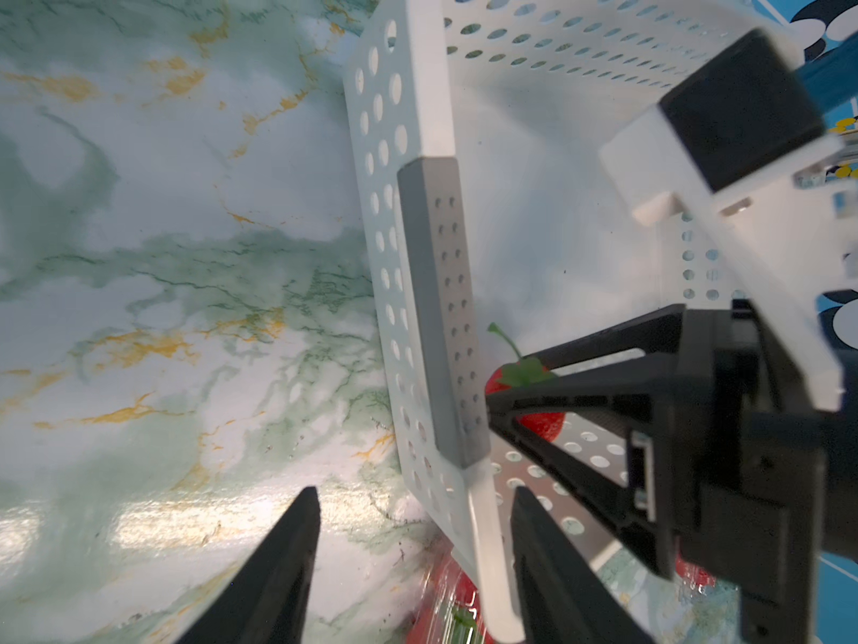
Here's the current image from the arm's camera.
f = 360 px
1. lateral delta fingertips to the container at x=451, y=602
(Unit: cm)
2.3 centimeters right
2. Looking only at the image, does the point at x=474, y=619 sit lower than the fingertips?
yes
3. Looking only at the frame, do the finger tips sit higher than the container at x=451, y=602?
yes
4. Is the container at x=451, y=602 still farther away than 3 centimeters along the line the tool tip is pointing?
yes
